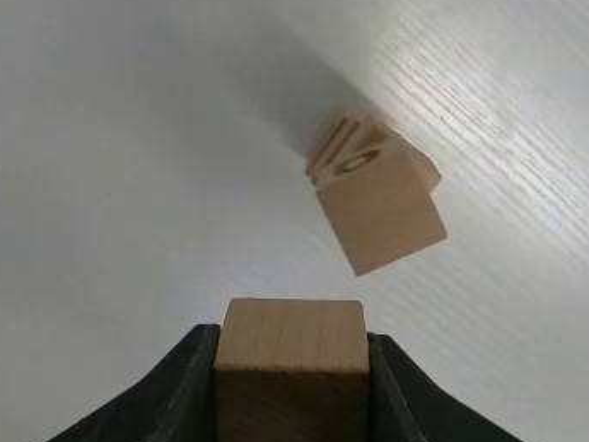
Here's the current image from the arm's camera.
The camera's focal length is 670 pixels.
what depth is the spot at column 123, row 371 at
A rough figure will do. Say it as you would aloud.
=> Thirty-five centimetres.
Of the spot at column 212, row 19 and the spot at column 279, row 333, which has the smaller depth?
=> The spot at column 279, row 333.
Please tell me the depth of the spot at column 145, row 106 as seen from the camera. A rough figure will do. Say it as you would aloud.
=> Thirty-one centimetres.
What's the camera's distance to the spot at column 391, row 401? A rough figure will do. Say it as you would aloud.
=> Ten centimetres.
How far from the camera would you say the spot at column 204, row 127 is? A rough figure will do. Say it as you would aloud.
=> Thirty-one centimetres.
